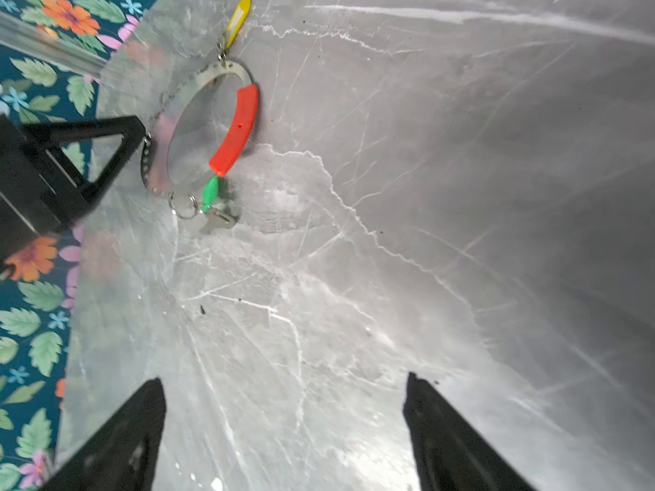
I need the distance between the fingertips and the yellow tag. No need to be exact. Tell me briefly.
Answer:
30 cm, roughly.
